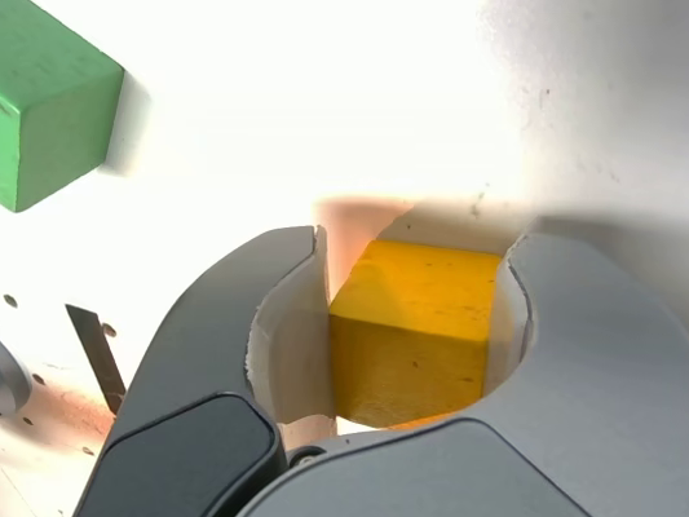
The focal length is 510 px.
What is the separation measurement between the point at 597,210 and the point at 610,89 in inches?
1.15

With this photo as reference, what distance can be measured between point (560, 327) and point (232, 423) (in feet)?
0.167

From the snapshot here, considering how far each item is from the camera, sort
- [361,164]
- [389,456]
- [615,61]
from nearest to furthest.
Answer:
[389,456] < [615,61] < [361,164]

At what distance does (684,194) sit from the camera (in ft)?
0.390

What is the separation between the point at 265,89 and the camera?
141 millimetres

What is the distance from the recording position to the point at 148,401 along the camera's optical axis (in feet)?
0.240

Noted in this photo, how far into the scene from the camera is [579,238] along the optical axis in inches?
5.22

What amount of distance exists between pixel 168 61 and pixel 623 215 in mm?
130

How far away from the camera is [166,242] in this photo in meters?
0.191

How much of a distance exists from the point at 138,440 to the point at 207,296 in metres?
0.031

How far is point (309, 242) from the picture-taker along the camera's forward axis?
4.22 inches

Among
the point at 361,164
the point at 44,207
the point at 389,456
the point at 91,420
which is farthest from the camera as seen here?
the point at 91,420

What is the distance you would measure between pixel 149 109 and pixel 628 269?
0.146 meters

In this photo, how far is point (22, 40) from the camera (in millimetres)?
136

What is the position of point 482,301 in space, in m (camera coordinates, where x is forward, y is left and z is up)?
(0.120, -0.032, -0.010)

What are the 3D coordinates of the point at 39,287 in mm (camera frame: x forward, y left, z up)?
(242, 151, -14)

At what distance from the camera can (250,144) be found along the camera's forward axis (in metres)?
0.153

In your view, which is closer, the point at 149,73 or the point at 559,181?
the point at 559,181

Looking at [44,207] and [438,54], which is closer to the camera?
[438,54]

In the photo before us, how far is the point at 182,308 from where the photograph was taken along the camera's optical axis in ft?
0.297

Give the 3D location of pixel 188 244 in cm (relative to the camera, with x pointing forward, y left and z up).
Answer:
(18.8, 5.9, 0.5)

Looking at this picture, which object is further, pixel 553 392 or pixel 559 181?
pixel 559 181

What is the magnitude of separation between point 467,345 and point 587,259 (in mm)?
30
